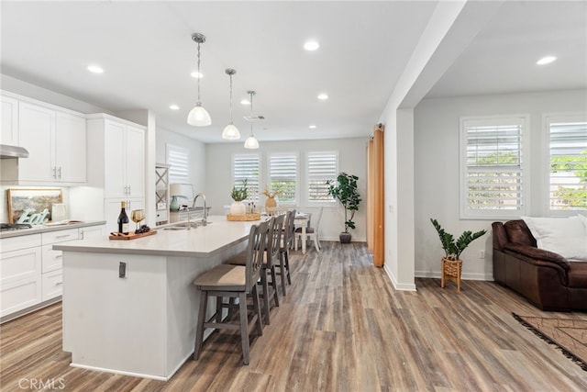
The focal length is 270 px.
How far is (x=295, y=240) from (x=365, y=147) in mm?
2962

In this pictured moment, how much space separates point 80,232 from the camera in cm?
352

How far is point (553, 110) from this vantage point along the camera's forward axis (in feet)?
12.5

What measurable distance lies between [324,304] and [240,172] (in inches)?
204

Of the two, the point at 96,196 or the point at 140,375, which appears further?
the point at 96,196

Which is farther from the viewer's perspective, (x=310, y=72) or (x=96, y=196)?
(x=96, y=196)

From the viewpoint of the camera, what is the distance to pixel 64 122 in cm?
361

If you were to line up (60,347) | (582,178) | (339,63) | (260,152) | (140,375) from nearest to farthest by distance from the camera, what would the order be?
(140,375) < (60,347) < (339,63) < (582,178) < (260,152)

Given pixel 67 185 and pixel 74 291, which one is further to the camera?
pixel 67 185

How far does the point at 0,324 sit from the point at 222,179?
17.7 feet

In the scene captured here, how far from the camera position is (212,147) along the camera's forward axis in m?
7.73

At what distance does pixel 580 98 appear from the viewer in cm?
374

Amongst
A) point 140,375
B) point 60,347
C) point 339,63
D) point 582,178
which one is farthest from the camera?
point 582,178

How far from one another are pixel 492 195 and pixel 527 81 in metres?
1.53

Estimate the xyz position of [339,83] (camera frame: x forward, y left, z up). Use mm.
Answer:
(3490, -595, 1450)

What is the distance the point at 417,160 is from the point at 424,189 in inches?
18.0

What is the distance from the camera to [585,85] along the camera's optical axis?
364 centimetres

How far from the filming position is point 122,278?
1921mm

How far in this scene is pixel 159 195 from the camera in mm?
5562

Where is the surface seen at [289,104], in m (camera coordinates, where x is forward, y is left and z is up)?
(4.33, 0.07, 1.46)

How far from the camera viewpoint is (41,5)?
207cm

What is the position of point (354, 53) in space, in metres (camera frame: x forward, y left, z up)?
(2.74, -0.61, 1.43)

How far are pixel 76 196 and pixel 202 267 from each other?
2895 mm
